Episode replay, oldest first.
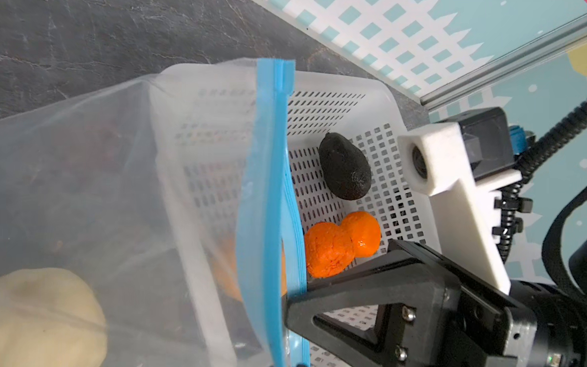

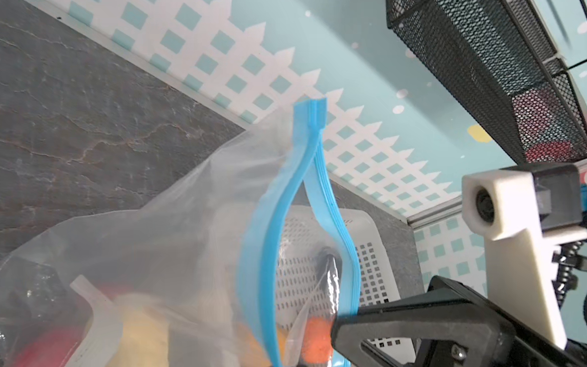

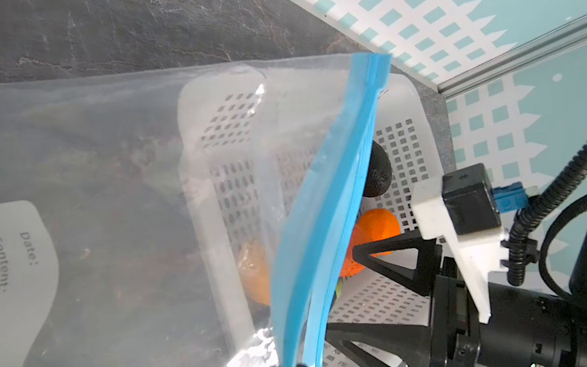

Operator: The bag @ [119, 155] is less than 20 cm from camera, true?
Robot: no
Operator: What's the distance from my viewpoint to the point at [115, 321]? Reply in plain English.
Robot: 25.6 cm.
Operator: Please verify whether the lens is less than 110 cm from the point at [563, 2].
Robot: yes
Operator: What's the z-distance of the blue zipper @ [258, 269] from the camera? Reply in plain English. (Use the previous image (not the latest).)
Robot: Approximately 7.6 cm.
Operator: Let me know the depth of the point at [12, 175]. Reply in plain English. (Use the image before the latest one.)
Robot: Its depth is about 34.4 cm.
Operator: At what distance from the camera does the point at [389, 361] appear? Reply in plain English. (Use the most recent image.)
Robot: Approximately 26.5 cm.
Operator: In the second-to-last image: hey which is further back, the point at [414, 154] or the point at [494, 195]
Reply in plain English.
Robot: The point at [414, 154] is further.
